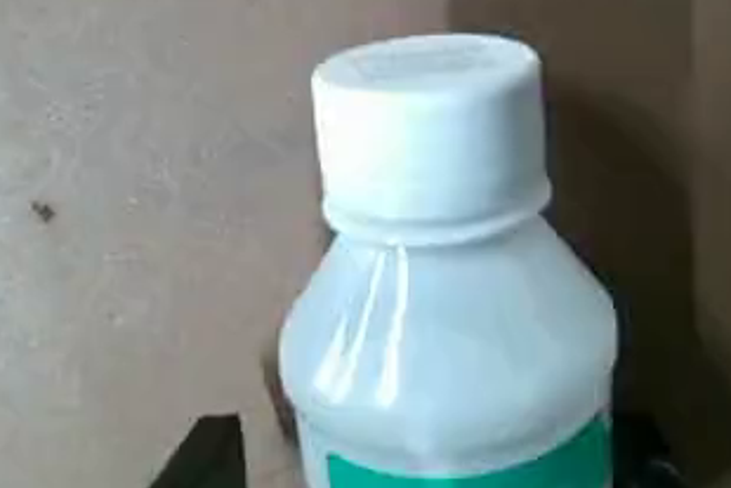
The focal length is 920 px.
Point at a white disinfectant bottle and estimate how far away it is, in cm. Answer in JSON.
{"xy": [451, 333], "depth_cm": 10.8}
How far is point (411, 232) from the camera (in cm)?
10.8
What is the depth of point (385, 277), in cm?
11.0
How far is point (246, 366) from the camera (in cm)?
15.5
